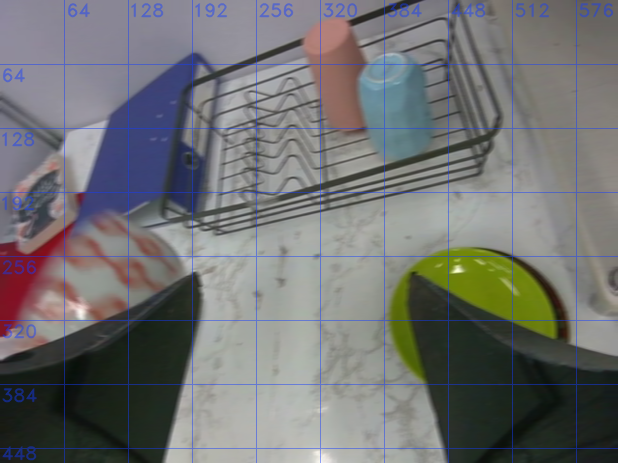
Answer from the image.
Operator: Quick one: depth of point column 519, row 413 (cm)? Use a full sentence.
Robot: Measured from the camera, point column 519, row 413 is 7.1 centimetres away.
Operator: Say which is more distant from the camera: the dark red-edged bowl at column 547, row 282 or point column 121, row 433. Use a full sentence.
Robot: For the dark red-edged bowl at column 547, row 282 versus point column 121, row 433, the deeper object is the dark red-edged bowl at column 547, row 282.
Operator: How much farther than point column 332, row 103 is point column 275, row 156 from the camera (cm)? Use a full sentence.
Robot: Behind point column 332, row 103, at a greater camera distance, sits point column 275, row 156, by 8.3 centimetres.
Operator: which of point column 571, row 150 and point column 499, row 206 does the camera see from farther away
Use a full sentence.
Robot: Between point column 571, row 150 and point column 499, row 206, the more distant from the lens is point column 499, row 206.
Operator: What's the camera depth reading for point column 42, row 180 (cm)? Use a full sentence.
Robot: Looking through the camera, point column 42, row 180 is about 78.3 centimetres away.
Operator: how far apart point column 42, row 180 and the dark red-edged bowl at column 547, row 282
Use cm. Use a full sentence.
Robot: The segment joining point column 42, row 180 and the dark red-edged bowl at column 547, row 282 has a length of 90.9 centimetres.
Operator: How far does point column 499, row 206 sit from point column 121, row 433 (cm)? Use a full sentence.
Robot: The distance from point column 121, row 433 to point column 499, row 206 is 44.8 centimetres.
